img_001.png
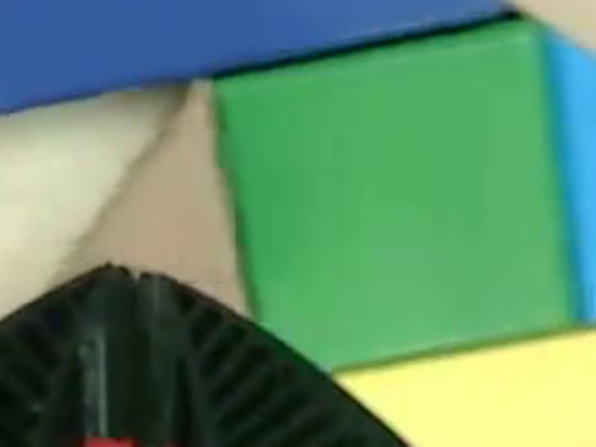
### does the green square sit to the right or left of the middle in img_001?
right

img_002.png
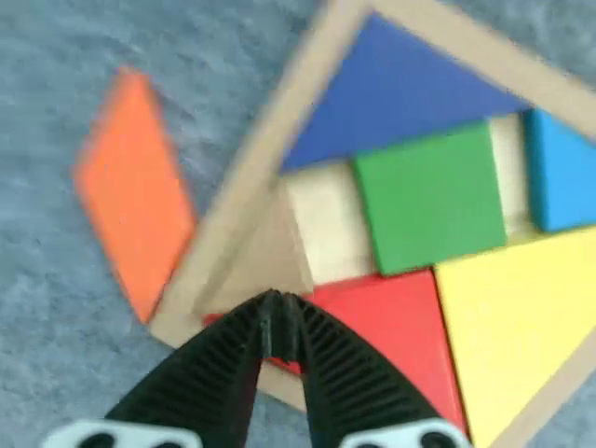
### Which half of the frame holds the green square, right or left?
right

